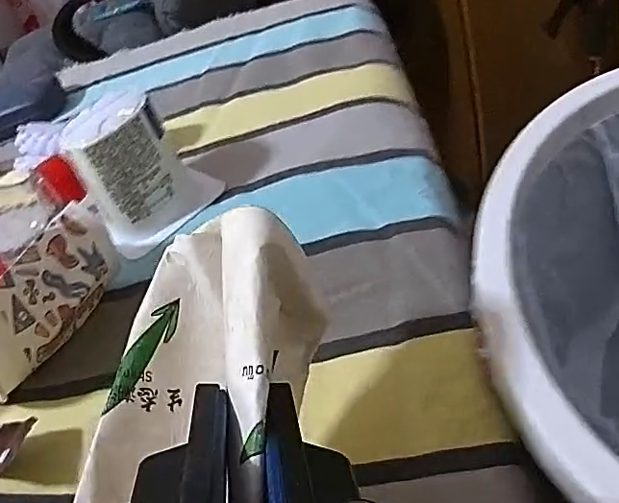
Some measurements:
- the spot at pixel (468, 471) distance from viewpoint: 6.3 in
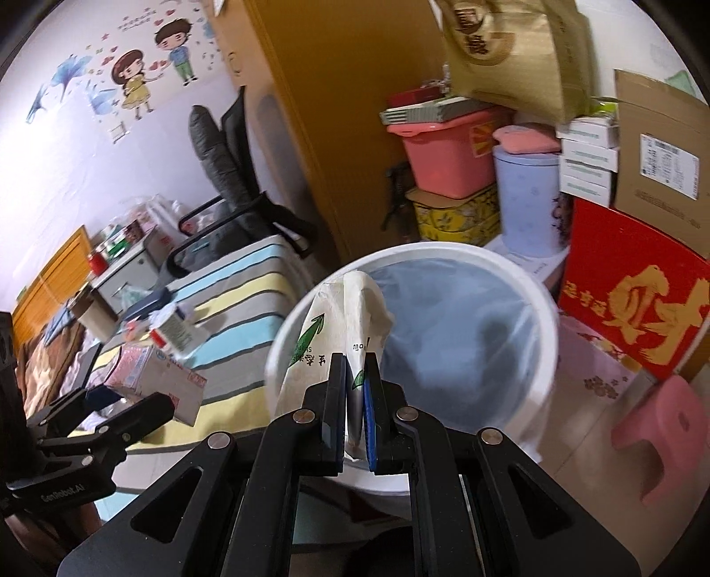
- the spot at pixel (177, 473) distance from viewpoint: 1.9 in
